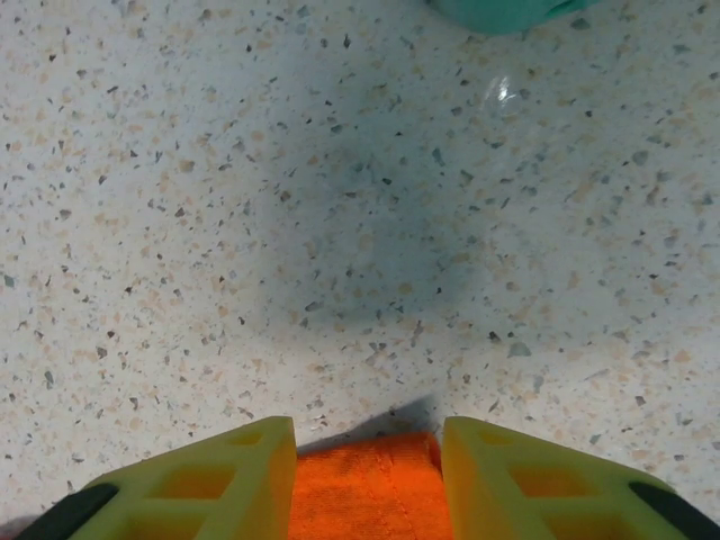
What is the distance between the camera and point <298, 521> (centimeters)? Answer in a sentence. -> I'd say 12.2 centimetres.
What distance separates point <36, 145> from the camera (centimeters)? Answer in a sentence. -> I'd estimate 12.7 centimetres.
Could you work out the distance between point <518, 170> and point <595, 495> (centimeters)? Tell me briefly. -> About 7.5 centimetres apart.
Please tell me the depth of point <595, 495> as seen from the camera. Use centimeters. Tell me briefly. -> About 6.0 centimetres from the camera.
